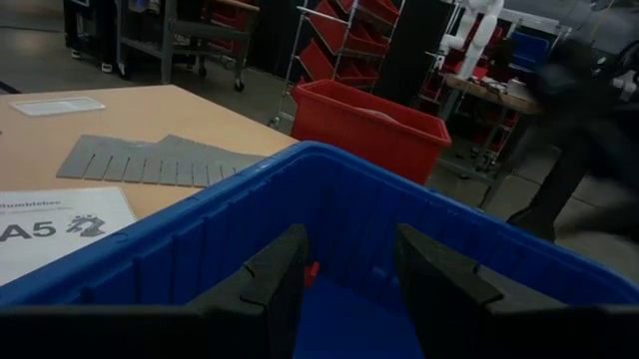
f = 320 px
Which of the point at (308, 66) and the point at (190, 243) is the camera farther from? the point at (308, 66)
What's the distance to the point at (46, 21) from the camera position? 3.922 m
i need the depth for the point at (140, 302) 0.217 m
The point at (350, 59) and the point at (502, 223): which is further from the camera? the point at (350, 59)
